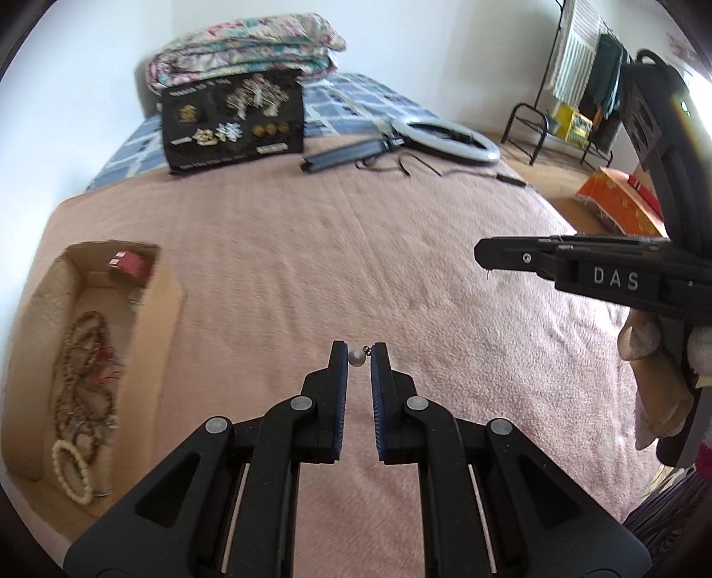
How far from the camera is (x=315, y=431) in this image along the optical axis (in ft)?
0.220

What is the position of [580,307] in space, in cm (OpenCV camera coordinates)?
(29.5, 3.6, 27.3)

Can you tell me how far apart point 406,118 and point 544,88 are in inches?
61.38

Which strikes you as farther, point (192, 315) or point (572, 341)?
point (572, 341)

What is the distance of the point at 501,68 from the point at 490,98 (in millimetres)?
283

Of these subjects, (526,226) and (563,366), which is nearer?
(563,366)

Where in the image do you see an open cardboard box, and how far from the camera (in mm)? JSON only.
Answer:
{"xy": [164, 311], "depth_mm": 184}

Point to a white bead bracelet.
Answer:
(73, 471)

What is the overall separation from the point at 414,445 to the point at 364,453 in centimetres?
12.9

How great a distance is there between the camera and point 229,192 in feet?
1.107

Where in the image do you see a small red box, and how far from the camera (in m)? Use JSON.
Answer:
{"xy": [129, 262], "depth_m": 0.172}

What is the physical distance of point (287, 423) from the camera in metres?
0.065

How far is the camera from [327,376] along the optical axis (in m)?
0.090

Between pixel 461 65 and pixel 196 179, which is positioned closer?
pixel 196 179

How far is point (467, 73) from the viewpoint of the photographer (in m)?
1.358

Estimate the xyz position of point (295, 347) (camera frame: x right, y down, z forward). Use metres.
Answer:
(-0.049, 0.054, 0.212)

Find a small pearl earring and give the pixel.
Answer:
[356,357]

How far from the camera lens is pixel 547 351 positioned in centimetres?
23.0

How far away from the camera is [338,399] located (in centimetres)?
7.8

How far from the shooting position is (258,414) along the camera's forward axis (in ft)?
0.570

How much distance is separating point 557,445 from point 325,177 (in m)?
0.436
